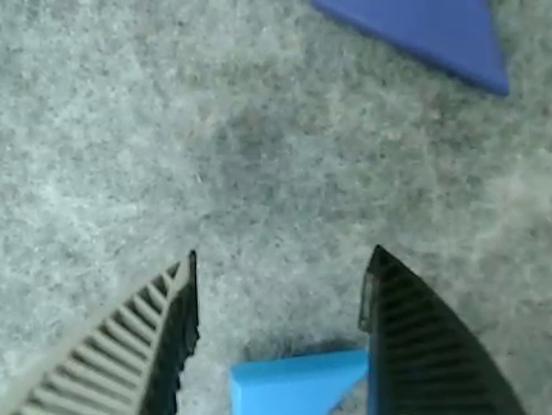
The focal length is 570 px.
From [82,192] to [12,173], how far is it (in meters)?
0.016

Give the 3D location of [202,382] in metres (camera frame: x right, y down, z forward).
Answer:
(-0.019, 0.044, 0.148)

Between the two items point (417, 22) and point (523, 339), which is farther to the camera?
point (523, 339)

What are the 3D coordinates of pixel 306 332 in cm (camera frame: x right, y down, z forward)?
(0.8, 3.1, 14.6)

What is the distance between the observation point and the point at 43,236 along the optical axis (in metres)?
0.136

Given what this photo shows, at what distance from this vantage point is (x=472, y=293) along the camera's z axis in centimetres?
14.5

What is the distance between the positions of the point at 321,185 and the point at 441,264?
3.6 cm

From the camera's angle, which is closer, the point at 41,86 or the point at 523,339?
the point at 41,86

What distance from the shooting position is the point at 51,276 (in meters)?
0.139

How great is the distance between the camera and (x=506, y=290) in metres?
0.146

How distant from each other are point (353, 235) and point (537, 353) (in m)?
0.057

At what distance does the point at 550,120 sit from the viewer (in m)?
0.136

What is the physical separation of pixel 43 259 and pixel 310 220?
6.5cm

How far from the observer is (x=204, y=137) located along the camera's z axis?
13.3cm

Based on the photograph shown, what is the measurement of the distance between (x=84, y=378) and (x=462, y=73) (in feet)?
0.316

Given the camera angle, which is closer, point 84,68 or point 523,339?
point 84,68

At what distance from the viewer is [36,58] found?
0.414 feet

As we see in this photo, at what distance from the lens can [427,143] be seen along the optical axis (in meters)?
0.136

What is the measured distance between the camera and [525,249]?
0.470 feet

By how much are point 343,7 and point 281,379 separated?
0.086 metres

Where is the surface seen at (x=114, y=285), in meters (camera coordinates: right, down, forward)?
(-0.039, 0.019, 0.140)
